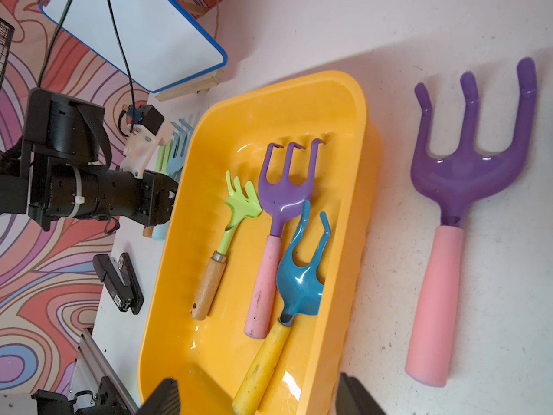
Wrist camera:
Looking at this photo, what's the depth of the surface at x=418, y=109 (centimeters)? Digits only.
27.1
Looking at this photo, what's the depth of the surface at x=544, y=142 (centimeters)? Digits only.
20.8
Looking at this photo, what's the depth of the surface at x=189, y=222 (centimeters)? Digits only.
39.8
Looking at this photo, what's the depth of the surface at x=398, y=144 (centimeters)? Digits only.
27.4
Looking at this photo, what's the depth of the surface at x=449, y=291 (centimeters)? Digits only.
20.6
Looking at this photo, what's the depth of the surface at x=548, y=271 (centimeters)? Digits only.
18.8
